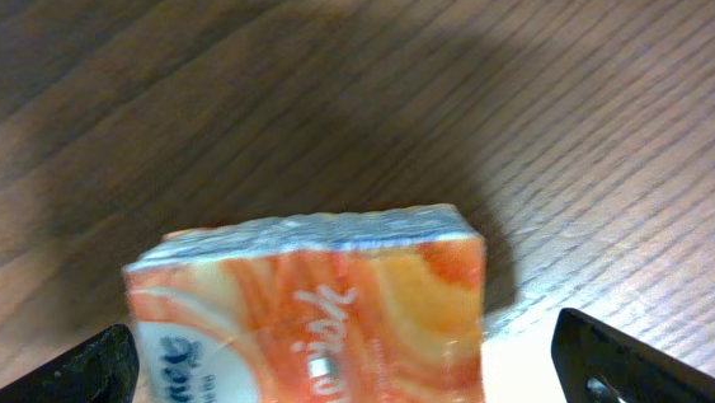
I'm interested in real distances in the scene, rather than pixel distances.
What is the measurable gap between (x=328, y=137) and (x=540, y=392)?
90 mm

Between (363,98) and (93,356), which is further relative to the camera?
(363,98)

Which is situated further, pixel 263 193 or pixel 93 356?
pixel 263 193

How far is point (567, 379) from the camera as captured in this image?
9.2cm

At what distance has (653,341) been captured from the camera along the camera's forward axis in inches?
4.48

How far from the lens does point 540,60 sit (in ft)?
0.336

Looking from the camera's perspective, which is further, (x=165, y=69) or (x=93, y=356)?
(x=165, y=69)

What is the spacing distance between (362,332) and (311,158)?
0.045 metres

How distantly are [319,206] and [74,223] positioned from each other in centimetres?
6.5

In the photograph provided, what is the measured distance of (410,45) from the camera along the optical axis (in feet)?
0.331

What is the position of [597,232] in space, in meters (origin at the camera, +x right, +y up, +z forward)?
(0.062, -0.008, 0.109)

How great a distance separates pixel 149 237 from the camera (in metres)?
0.105

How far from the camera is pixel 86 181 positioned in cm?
10.3

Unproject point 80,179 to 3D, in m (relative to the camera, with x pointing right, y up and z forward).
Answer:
(-0.072, 0.006, 0.103)

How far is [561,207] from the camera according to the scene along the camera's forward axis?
108 mm

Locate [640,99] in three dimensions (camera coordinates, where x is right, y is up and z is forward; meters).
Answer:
(0.070, 0.025, 0.105)

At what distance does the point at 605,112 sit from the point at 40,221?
148mm

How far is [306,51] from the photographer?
0.329ft

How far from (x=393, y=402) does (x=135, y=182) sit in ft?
0.268

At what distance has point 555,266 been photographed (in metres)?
0.110
